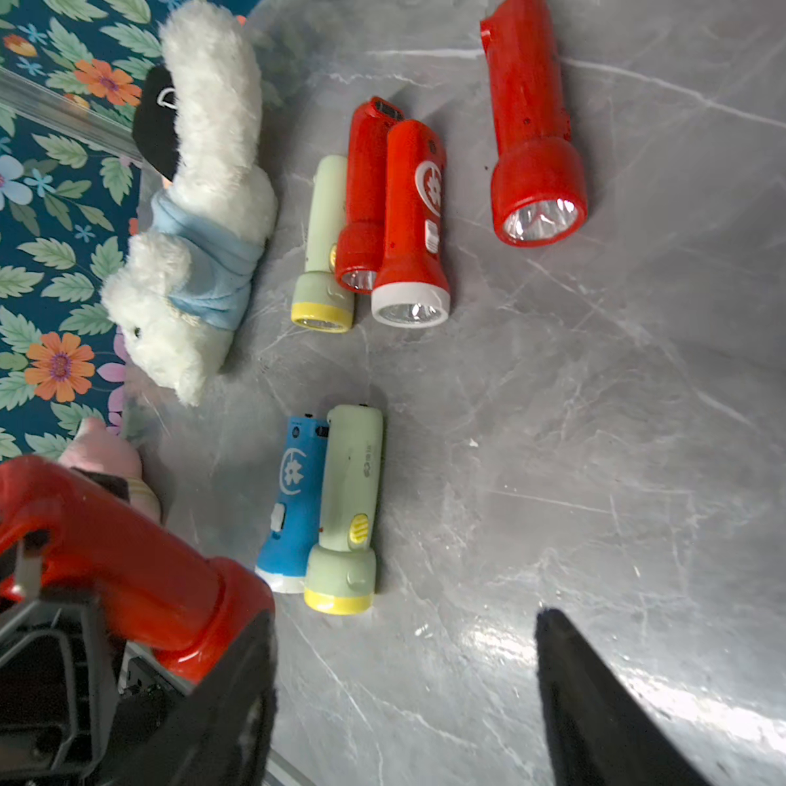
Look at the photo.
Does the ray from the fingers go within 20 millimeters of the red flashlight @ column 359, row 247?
no
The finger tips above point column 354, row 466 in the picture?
No.
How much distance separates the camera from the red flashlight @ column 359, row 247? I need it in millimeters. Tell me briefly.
Somewhere near 285 millimeters.
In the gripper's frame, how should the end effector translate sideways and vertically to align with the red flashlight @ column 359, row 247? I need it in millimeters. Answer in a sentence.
Move the gripper 26 millimeters to the left and 34 millimeters up.
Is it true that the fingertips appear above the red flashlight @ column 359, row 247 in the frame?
No.
